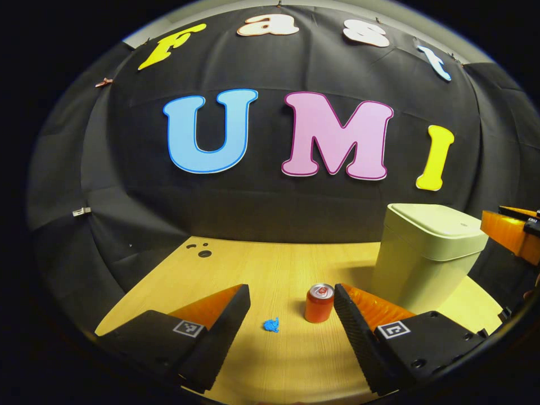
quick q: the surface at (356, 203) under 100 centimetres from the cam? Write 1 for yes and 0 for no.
1
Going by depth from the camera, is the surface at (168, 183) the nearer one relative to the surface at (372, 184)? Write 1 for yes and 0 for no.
0
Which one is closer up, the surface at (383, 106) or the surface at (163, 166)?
The surface at (383, 106)
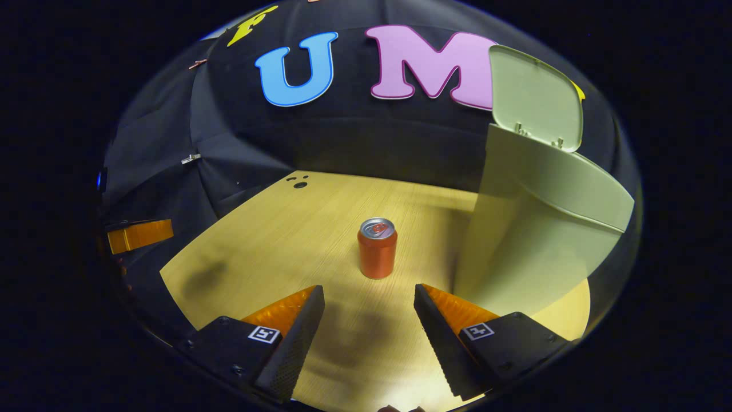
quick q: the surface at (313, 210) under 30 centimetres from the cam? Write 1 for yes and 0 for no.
0
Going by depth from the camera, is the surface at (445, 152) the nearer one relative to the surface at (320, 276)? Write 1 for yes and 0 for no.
0
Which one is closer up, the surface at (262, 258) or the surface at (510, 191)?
The surface at (510, 191)
